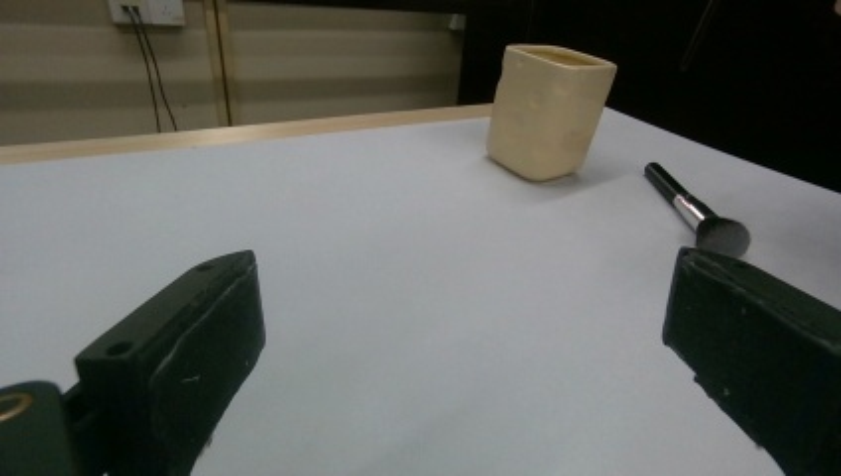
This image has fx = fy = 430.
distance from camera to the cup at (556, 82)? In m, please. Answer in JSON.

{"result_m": 0.356}

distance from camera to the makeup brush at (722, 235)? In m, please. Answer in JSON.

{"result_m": 0.330}

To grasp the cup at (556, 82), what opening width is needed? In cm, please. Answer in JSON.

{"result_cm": 9.8}

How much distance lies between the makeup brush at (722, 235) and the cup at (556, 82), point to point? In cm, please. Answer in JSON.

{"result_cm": 17.7}

